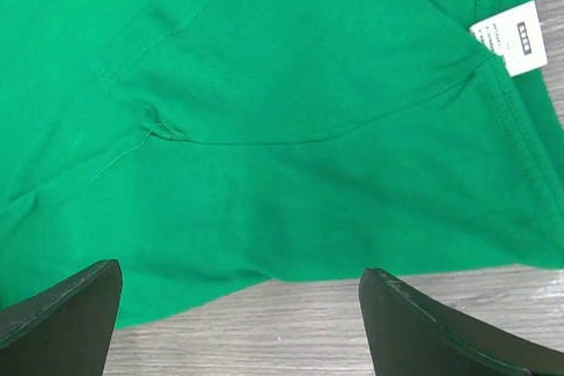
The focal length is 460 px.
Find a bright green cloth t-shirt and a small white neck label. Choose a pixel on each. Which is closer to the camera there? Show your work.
Bright green cloth t-shirt: at (221, 117), depth ≈ 28.0 cm
Small white neck label: at (508, 42), depth ≈ 22.5 cm
Compare the depths: 22.5 < 28.0
Answer: small white neck label
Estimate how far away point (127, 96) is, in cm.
30.0
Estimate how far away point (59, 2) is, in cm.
31.6
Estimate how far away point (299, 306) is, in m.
0.274
